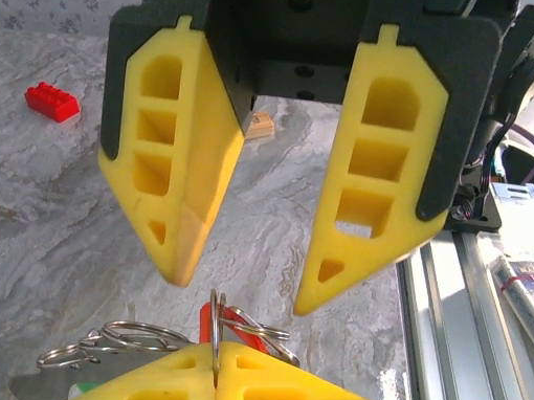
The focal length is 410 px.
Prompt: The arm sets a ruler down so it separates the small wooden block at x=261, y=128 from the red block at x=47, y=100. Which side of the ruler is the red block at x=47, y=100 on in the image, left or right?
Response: left

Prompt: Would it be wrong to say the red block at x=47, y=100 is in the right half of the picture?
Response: yes

